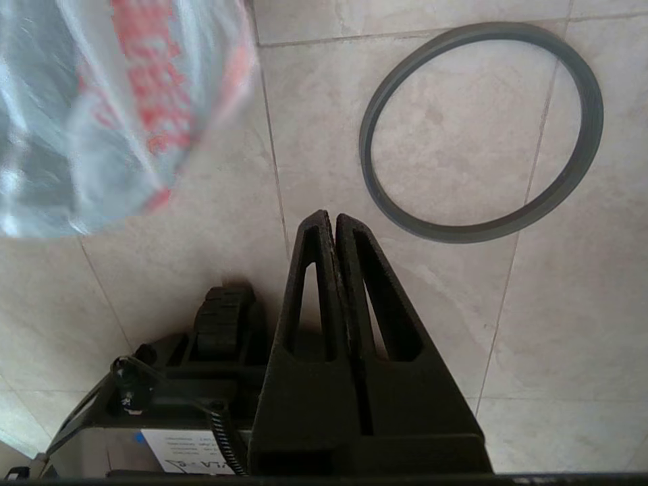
Looking through the camera, the spot at (212,154) is about 51.1 centimeters away.
Comparing the spot at (261,325) with the spot at (210,160), the nearer to the camera is the spot at (210,160).
From the viewpoint of this photo, the spot at (61,328) is 71.8 centimeters away.
distance from the spot at (61,328) to the spot at (261,325) is roughly 37.6 centimeters
